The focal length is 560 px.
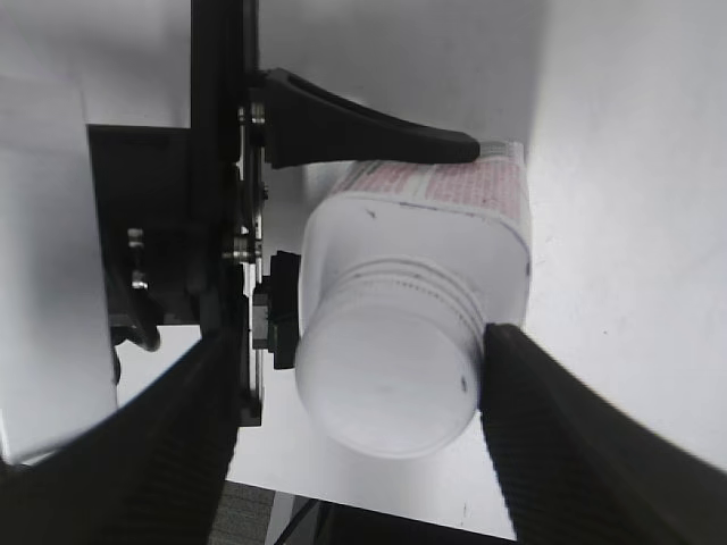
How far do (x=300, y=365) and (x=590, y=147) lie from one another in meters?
0.139

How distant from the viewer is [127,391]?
32.2cm

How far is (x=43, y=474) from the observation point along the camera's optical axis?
0.227ft

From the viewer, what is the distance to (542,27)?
0.615ft

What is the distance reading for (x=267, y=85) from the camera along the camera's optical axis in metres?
0.157

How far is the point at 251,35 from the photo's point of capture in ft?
0.542

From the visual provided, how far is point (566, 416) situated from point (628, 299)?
16.0 centimetres

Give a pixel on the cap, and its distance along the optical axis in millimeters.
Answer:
(364, 397), 118 millimeters

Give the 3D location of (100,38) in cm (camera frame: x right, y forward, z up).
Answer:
(-10.8, 22.9, 8.7)

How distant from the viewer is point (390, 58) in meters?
0.204

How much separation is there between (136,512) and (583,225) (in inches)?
7.41

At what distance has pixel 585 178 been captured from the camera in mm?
207

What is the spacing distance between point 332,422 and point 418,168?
0.080 m

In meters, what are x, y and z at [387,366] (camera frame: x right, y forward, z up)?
(0.004, 0.113, -0.023)

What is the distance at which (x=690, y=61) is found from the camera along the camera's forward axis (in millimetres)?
182

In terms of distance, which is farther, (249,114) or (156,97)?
(156,97)

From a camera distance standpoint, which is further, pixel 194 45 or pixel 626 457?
pixel 194 45

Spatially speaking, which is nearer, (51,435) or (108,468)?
(108,468)
